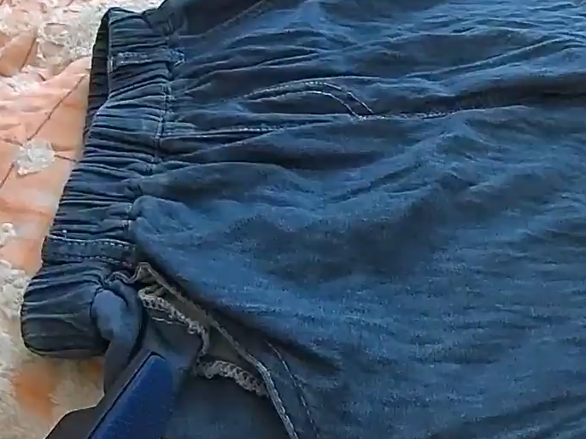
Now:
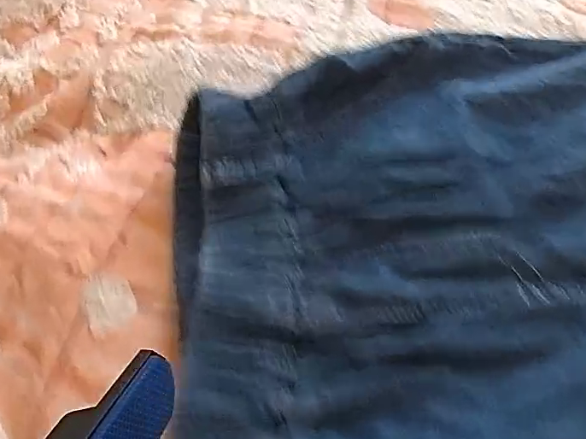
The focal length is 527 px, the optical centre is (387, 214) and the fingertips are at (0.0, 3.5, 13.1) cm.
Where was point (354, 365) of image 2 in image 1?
[202, 161]
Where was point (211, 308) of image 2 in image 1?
[99, 132]
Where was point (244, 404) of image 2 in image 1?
[111, 185]
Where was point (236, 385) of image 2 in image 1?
[109, 175]
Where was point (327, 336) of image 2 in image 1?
[185, 145]
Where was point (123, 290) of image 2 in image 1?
[46, 148]
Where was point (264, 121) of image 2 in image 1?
[156, 27]
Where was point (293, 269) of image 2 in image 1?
[166, 111]
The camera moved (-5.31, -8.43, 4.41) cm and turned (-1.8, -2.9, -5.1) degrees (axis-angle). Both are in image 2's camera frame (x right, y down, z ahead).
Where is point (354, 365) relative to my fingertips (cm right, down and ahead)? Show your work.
Same point in image 1: (202, 161)
Lens distortion: small
Without the rotation = (202, 161) rotated by (1.8, 2.9, 5.1) degrees = (237, 130)
Shift in y = 130 - 365 = -235 px
Pixels from centre = 130 - 214 = -84 px
Depth = (focal length × move down - pixels from centre × move ahead) / shift = (527 × (-8.43) - (-84) × 4.41) / (-235) = (-4442.61 - (-370.44)) / (-235) = -4072.17 / (-235) = 17.3 cm
Right of the camera = (x - centre x) × depth / focal length = (354 - 387) × 17.3 / 527 = -1.1 cm
Down from the camera = (y - centre y) × depth / focal length = (365 - 214) × 17.3 / 527 = 5.0 cm
Offset = (right, down, depth) - fingertips = (-1.1, 5.0, 17.3) - (0.0, 3.5, 13.1) = (-1.1, 1.5, 4.2) cm
Would the fingertips close on that exact spot? no
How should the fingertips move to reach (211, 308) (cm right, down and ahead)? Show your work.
Same point in image 1: (99, 132)
Lens distortion: too large to triangulate
Depth ≈ 16.7 cm
Right of the camera ≈ -5.9 cm
Down from the camera ≈ 3.2 cm
Offset = (right, down, depth) - fingertips = (-5.9, 3.2, 16.7) - (0.0, 3.5, 13.1) = (-5.9, -0.3, 3.6) cm
Would the fingertips close on that exact spot? no
